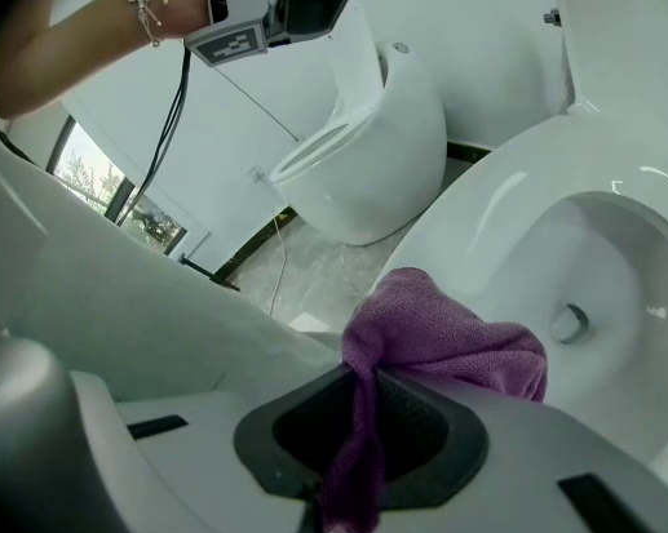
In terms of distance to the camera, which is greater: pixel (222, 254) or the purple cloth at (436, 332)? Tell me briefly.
Pixel (222, 254) is the more distant one.
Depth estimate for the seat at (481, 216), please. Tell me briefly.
0.135 metres from the camera.
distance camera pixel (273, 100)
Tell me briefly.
Around 0.941 metres.
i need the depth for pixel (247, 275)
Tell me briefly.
Roughly 1.319 metres.
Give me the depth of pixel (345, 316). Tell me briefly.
About 0.713 metres.
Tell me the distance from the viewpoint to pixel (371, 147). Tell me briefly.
The camera is 0.500 metres from pixel (371, 147).
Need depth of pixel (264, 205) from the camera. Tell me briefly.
Maybe 1.323 metres.
